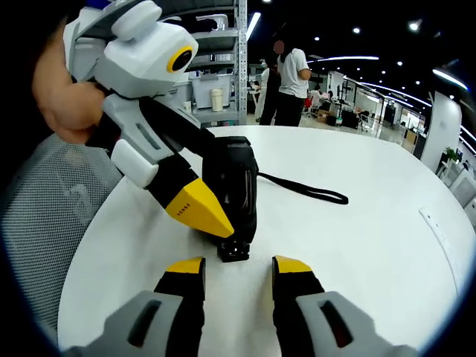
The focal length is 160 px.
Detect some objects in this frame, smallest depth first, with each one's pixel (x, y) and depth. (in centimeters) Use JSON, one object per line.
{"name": "gray metal shelf", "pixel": [204, 116], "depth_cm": 90.1}
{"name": "clear plastic bin", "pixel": [202, 85], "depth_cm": 90.5}
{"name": "clear plastic bin", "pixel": [181, 92], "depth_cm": 98.3}
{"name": "cardboard box", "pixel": [322, 115], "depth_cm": 376.6}

